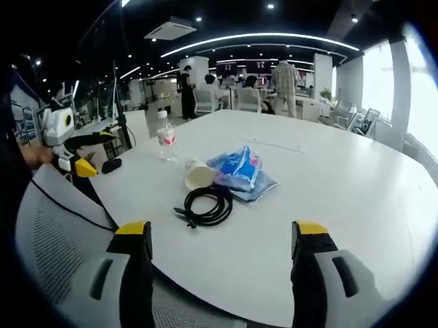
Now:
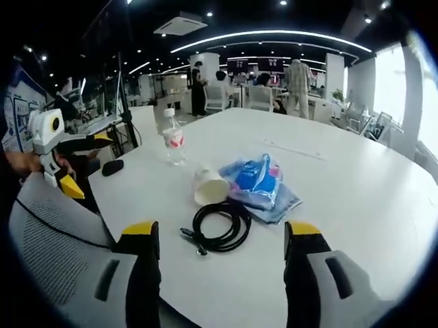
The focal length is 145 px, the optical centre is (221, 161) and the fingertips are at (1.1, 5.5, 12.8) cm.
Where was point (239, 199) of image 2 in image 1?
[224, 184]
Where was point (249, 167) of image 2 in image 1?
[232, 158]
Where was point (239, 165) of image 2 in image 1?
[224, 158]
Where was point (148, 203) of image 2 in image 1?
[144, 193]
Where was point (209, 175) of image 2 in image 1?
[197, 164]
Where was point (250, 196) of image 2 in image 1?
[231, 180]
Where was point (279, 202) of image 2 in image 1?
[258, 186]
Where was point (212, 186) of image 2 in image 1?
[199, 173]
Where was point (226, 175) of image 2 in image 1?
[213, 167]
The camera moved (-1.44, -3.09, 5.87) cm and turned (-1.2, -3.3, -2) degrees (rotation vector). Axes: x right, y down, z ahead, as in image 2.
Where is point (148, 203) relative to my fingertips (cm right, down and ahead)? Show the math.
Match in image 1: (144, 193)
Lens distortion: too large to triangulate
Depth ≈ 30.9 cm
Right of the camera ≈ -17.8 cm
Down from the camera ≈ 10.3 cm
From the fingertips = (right, down, depth) - fingertips = (-17.8, 10.3, 30.9) - (1.1, 5.5, 12.8) = (-18.9, 4.8, 18.1) cm
Between the fingers? no
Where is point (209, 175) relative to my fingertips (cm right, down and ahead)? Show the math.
Match in image 1: (197, 164)
Lens distortion: small
With the camera's turn undone = (197, 164) rotated by (1.2, 3.3, 2) degrees = (205, 160)
Parallax in y = 160 - 175 = -15 px
Pixels from centre = 160 - 161 = -1 px
Depth = (focal length × move down - pixels from centre × move ahead) / parallax = (145 × (-3.09) - (-1) × 5.87) / (-15) = (-448.05 - (-5.87)) / (-15) = -442.18 / (-15) = 29.5 cm
Right of the camera ≈ -2.4 cm
Down from the camera ≈ 3.1 cm
From the fingertips = (right, down, depth) - fingertips = (-2.4, 3.1, 29.5) - (1.1, 5.5, 12.8) = (-3.5, -2.4, 16.7) cm
Between the fingers? no
